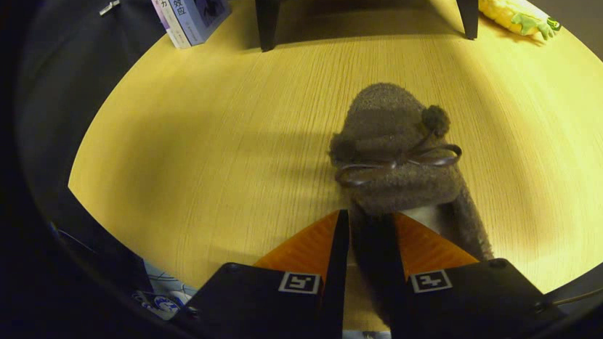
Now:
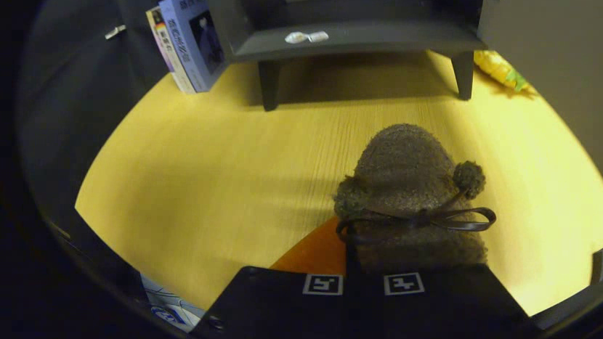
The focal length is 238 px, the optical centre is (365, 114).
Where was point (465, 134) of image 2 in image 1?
[474, 71]
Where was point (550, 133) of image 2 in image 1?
[559, 78]
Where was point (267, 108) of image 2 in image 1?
[264, 49]
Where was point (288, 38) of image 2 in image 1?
out of view
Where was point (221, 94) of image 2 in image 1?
[217, 42]
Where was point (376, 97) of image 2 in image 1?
[379, 36]
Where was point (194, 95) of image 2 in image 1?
[189, 48]
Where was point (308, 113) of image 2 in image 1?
[307, 52]
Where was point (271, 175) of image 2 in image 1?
[267, 112]
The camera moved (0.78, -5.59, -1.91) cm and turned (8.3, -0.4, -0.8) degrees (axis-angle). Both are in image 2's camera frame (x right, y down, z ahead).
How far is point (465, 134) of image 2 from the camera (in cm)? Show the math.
Same point in image 1: (474, 71)
Lens distortion: too large to triangulate
Depth ~ 31.7 cm
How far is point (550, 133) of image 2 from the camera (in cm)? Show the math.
Same point in image 1: (559, 78)
Lens distortion: too large to triangulate
Depth ~ 30.4 cm
